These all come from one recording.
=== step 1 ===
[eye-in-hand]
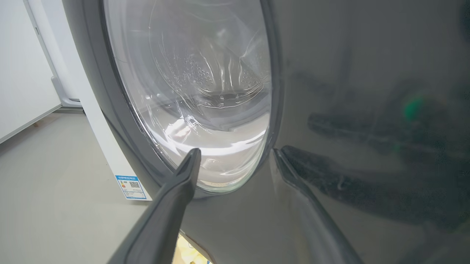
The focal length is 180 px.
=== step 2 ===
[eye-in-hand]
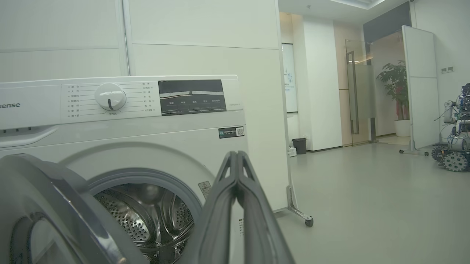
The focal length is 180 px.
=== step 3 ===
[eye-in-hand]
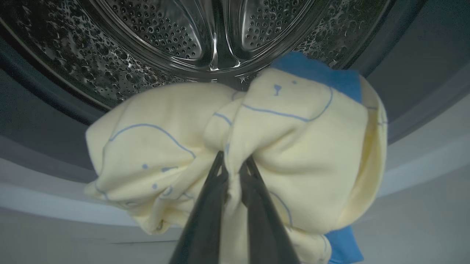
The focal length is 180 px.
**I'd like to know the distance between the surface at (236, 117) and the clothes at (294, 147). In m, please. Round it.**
I'd say 0.05 m.

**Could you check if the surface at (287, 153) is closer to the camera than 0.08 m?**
no

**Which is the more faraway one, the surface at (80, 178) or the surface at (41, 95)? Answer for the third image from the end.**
The surface at (41, 95), I'd say.

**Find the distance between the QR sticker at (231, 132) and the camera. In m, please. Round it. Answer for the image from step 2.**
Depth: 0.41 m.

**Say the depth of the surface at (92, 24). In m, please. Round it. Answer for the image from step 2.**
Approximately 0.73 m.

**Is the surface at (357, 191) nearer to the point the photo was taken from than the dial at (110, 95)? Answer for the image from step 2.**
no

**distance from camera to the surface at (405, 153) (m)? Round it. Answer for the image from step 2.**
Roughly 2.65 m.

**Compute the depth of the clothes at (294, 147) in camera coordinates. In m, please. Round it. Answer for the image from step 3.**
Close to 0.14 m.

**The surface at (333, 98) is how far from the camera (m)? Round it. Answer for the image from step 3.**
About 0.15 m from the camera.

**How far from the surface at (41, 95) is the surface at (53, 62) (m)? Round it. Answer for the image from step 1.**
Around 0.19 m, point to point.

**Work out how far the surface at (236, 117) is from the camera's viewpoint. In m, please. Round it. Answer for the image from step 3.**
Around 0.13 m.

